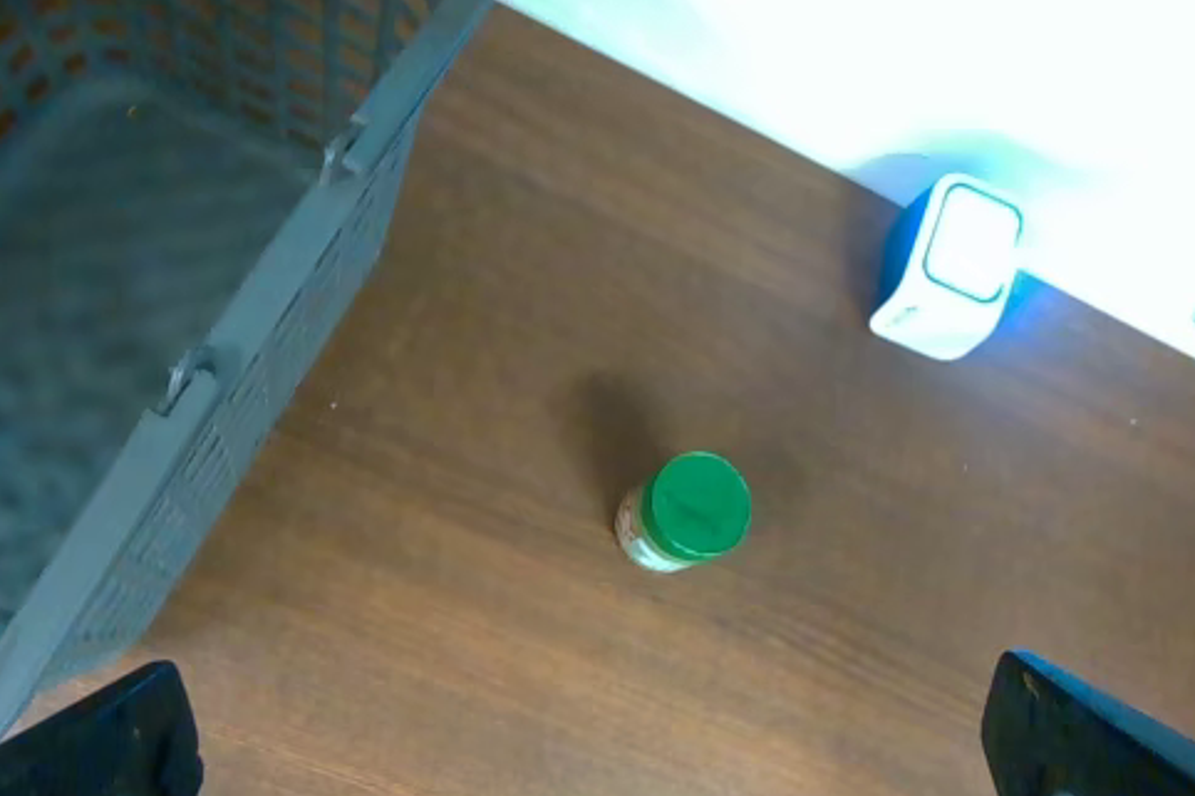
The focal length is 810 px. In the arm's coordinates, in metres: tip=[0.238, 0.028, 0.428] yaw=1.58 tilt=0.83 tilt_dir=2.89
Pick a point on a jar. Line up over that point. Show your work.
Jar: at (683, 517)
Going straight down, the gripper lands at: (402, 698)
Gap right in the picture ~ 0.153 m
Gap up in the picture ~ 0.106 m
Picture right, in the arm's axes = (cos(yaw), sin(yaw)) = (cos(1.58), sin(1.58)) = (-0.009, 1.000)
Picture up, in the arm's axes = (-sin(yaw), cos(yaw)) = (-1.000, -0.009)
Move = gap right * picture right + gap up * picture up = 0.153 * (-0.009, 1.000) + 0.106 * (-1.000, -0.009) = (-0.107, 0.152) m
Target = tip + move = (0.238, 0.028) + (-0.107, 0.152) = (0.131, 0.180) m
Distance to move = sqrt((-0.107)**2 + 0.152**2) = 0.186 m
Lined up before moving (within 0.02 m)? 0.186 >= 0.02, so no
